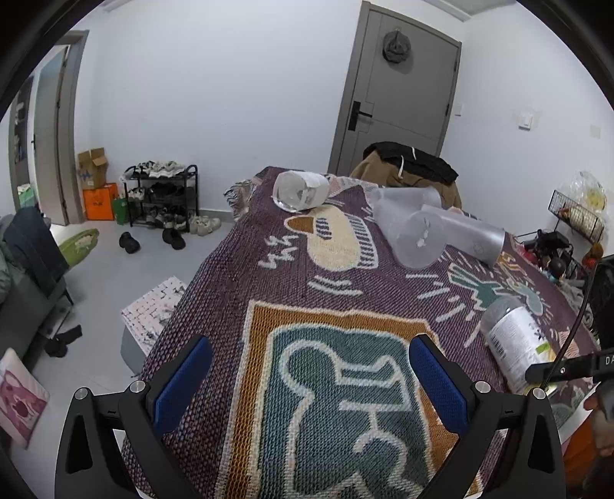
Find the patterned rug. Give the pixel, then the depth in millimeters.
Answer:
[307, 292], 239 millimeters

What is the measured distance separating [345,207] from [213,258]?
0.345 m

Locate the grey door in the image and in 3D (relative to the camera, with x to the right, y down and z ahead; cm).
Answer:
(399, 88), at (67.4, -132.8, 129.7)

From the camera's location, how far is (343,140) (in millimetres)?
1551

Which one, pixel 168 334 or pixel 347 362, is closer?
pixel 168 334

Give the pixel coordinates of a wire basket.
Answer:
(577, 217)

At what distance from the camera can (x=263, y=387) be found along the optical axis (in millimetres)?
145

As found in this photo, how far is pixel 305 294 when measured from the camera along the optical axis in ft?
0.772

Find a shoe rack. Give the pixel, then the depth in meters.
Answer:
(161, 192), 1.514 meters

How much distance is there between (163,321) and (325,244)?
1.528ft

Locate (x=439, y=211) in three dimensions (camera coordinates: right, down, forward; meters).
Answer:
(0.267, -0.113, 0.421)

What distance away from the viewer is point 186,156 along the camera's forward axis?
154.8 centimetres

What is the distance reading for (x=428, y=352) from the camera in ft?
0.290

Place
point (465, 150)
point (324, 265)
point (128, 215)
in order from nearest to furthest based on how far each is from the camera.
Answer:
1. point (324, 265)
2. point (465, 150)
3. point (128, 215)

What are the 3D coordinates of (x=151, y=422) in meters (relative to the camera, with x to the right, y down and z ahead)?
(-0.050, 0.050, 0.051)

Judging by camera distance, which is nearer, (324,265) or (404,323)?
(404,323)

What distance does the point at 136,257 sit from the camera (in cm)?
134.1

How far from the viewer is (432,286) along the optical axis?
290mm

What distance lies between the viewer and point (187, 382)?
79 millimetres

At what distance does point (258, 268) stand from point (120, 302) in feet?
4.270

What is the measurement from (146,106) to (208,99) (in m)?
0.585
